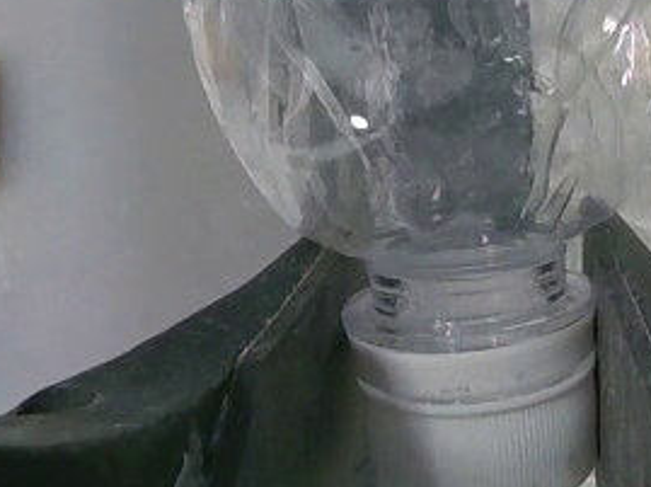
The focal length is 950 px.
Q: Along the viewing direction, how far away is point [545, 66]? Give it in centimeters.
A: 10.3 cm.
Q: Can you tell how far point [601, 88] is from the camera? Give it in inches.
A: 4.2 in.
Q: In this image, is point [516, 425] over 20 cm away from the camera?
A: No.
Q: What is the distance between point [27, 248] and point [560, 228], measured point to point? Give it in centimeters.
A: 50.6 cm.
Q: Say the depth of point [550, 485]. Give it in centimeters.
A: 11.6 cm.
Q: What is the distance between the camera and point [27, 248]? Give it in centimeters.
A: 57.9 cm.
